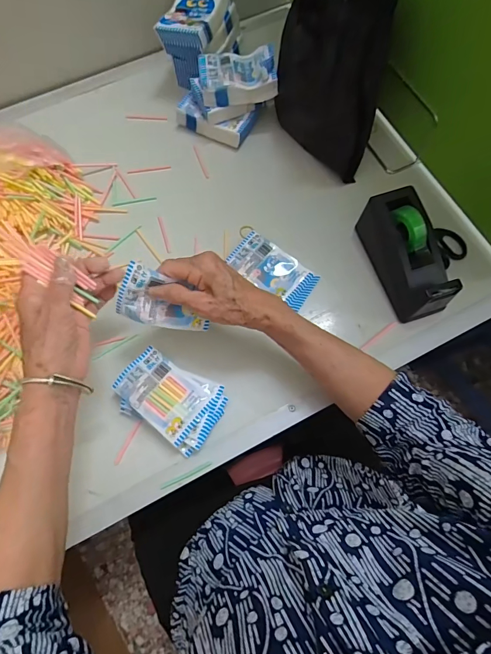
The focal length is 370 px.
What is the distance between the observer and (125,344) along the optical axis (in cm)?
46.4

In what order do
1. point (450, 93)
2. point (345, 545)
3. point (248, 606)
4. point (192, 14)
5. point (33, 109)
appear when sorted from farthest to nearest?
1. point (450, 93)
2. point (33, 109)
3. point (192, 14)
4. point (345, 545)
5. point (248, 606)

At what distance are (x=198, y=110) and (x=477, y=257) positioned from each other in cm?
44.8

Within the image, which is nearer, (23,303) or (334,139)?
(23,303)

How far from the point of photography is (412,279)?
430 millimetres

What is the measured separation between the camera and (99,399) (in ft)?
1.44

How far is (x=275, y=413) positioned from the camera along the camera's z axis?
437mm

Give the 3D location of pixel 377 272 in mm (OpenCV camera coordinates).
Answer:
(173, -72, 485)

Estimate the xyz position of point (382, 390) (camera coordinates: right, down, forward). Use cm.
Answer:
(13.4, 6.3, 36.0)

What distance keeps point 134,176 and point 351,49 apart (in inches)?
12.78

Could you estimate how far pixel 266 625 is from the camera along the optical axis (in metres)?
0.26

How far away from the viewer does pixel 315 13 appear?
1.299ft

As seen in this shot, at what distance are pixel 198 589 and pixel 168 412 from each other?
21.0cm

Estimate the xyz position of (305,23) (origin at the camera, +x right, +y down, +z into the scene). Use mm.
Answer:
(67, -339, 410)

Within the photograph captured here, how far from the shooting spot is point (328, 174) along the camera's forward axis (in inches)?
21.19

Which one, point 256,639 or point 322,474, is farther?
point 322,474

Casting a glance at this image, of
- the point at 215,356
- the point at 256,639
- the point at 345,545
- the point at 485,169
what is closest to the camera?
the point at 256,639

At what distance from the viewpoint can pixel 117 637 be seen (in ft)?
2.91

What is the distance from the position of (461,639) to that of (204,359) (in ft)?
1.11

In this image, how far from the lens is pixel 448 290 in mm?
414

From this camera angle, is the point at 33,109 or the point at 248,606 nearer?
the point at 248,606

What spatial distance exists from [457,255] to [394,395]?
0.25 m

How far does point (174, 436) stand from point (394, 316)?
1.011 feet
